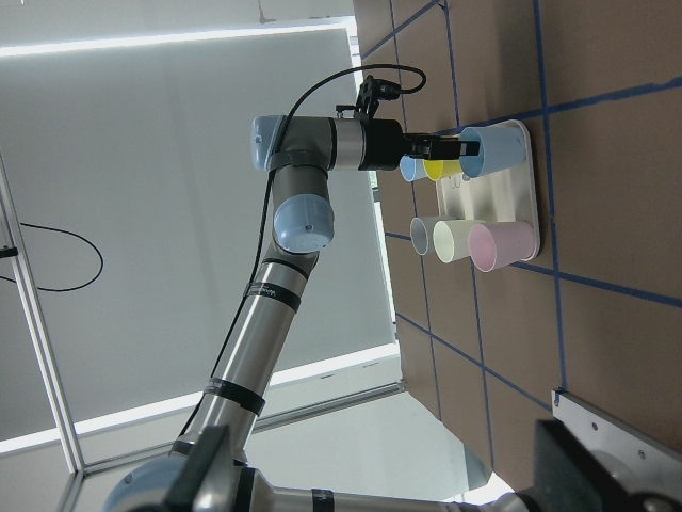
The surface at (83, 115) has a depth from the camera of 2.14 m.
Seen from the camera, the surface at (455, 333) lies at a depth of 1.11 m.
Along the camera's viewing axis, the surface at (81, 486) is 1.37 m out.
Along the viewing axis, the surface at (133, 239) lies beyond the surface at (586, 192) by 1.58 m.
